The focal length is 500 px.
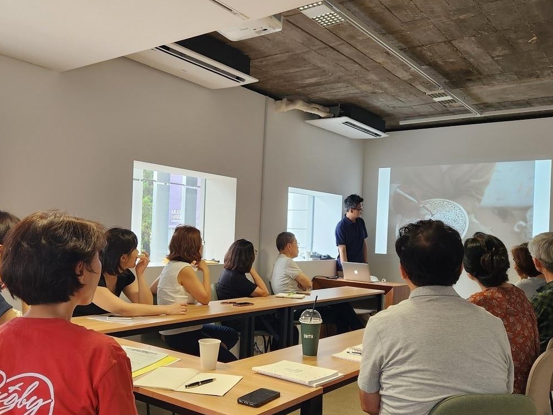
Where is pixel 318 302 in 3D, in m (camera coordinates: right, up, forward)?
(0.35, -0.79, 4.14)

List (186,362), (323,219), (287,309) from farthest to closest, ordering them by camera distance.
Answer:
(323,219) → (287,309) → (186,362)

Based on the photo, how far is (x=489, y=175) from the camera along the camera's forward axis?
6591 mm

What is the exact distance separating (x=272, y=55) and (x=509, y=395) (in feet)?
12.8

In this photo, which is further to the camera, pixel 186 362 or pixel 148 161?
pixel 148 161

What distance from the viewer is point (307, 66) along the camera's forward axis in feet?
16.2

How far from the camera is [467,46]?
4.39m

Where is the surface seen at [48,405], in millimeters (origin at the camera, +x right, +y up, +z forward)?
(-484, -420, 1028)

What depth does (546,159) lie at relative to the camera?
618 cm

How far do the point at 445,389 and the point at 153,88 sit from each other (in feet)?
12.9

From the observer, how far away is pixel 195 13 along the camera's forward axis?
2870mm

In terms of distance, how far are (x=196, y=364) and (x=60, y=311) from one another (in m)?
0.99

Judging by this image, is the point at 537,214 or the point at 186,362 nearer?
the point at 186,362

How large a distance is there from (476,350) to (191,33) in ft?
8.19

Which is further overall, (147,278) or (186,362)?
(147,278)

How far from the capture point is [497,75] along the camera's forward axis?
5.11m

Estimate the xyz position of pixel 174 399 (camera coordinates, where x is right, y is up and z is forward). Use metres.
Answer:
(-0.33, -0.62, 1.58)

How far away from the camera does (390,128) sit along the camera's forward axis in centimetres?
752

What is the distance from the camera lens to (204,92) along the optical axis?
202 inches

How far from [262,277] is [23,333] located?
15.9 ft

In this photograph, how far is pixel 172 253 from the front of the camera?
11.6 feet

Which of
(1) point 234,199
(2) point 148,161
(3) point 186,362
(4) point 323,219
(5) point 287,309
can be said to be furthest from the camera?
(4) point 323,219

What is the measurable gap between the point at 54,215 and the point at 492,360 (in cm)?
129
